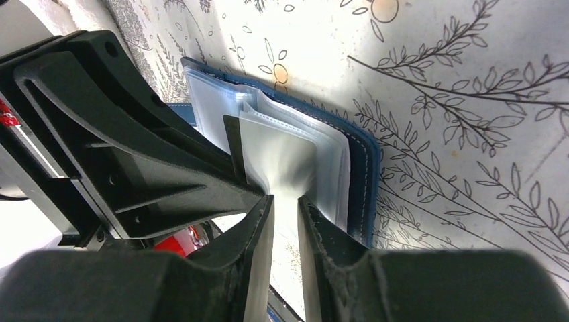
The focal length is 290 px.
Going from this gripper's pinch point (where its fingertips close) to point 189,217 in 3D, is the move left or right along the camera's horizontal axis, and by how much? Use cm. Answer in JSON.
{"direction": "left", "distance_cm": 5.5}

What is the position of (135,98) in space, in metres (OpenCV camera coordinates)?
(-0.077, -0.034, 0.147)

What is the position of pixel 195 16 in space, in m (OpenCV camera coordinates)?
(-0.053, -0.086, 0.168)

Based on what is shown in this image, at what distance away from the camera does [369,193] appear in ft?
0.38

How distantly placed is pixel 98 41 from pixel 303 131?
10.7cm

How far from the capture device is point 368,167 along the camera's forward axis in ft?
0.36

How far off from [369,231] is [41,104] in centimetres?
14.3

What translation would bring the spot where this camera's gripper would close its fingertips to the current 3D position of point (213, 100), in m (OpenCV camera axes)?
(-0.044, -0.057, 0.026)

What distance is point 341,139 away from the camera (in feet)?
0.36

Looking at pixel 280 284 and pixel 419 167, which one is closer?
pixel 419 167

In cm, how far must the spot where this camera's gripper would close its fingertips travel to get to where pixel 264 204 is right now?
2.7

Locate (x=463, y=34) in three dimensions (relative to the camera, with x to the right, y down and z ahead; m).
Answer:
(0.043, -0.032, 0.070)

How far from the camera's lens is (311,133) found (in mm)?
123

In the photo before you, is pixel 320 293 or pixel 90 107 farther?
pixel 90 107

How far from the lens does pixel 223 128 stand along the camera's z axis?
0.18 m

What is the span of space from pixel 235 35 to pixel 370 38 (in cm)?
8.1

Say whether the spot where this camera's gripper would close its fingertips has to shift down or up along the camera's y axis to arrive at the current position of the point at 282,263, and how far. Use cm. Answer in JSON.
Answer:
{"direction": "down", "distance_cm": 6.3}

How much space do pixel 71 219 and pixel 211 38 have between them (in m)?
0.12

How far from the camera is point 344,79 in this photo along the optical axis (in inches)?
4.09

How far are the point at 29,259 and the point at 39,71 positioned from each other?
0.351 ft

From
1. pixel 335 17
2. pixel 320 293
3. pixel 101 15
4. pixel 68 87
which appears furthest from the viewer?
pixel 101 15

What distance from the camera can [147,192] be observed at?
0.510 ft

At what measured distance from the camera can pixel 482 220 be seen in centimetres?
8.7

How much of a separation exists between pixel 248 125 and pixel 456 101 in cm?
9.6

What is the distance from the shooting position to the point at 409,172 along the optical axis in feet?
0.33

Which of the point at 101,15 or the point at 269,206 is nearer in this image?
the point at 269,206

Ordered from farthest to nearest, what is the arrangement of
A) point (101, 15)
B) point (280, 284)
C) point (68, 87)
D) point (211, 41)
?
point (101, 15) > point (280, 284) > point (211, 41) > point (68, 87)
